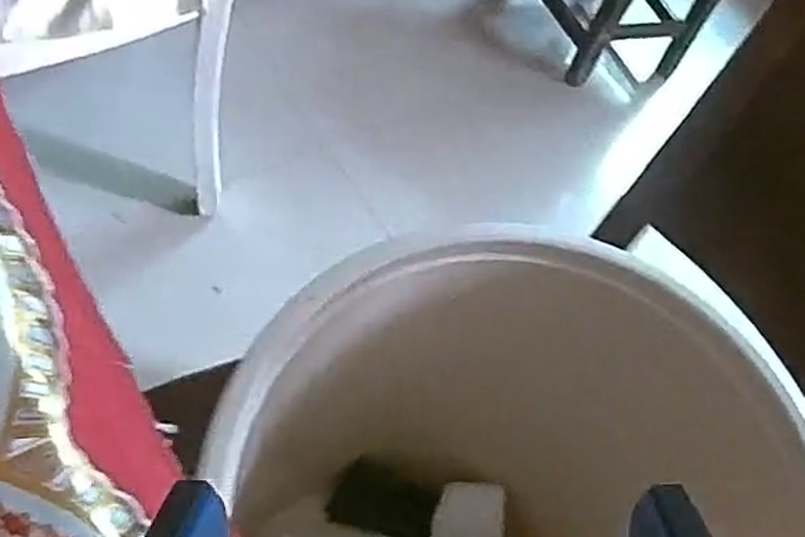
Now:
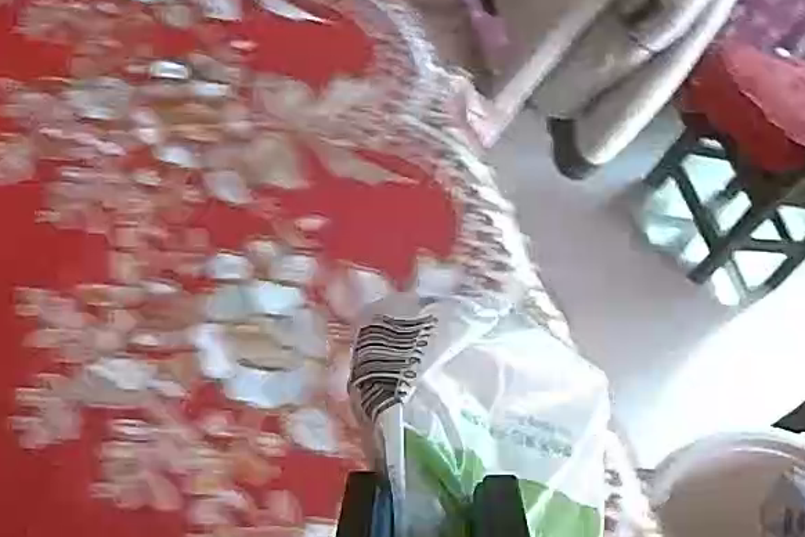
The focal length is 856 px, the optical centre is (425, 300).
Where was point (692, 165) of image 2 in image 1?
out of view
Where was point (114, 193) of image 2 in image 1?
out of view
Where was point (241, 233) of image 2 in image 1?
out of view
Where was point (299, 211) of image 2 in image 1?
out of view
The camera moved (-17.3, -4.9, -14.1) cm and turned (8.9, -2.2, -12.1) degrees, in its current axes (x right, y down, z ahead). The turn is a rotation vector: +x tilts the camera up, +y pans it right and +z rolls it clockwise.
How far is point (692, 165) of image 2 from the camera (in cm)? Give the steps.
Same point in image 1: out of view, so can't triangulate
Depth by eye ≈ 174.1 cm
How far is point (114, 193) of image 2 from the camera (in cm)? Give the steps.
Same point in image 1: out of view, so can't triangulate
Depth by eye ≈ 30.4 cm
